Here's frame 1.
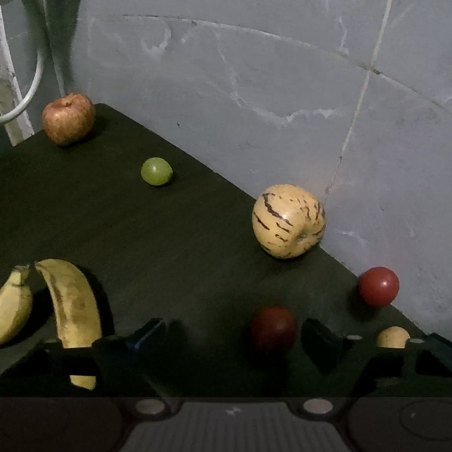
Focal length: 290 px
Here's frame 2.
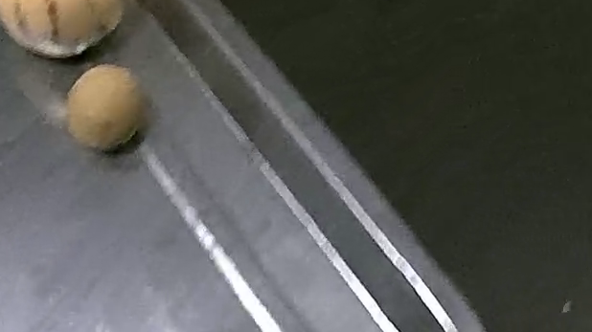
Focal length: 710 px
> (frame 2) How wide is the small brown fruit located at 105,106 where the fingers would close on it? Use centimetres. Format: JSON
{"answer_cm": 2.9}
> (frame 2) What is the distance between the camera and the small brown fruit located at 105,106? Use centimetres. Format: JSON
{"answer_cm": 22.8}
